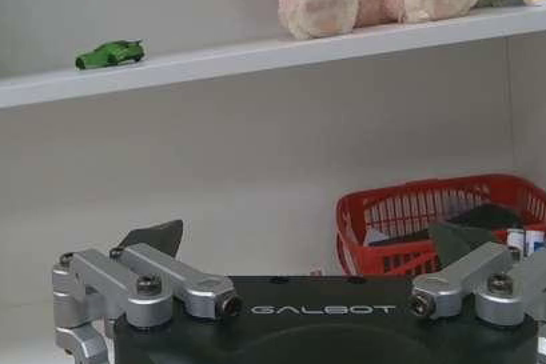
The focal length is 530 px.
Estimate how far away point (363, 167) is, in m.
0.731
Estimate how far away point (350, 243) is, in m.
0.589
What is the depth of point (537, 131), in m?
0.640
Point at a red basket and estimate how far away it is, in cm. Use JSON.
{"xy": [401, 210], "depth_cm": 73.1}
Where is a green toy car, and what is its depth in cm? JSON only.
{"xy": [115, 52], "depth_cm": 53.8}
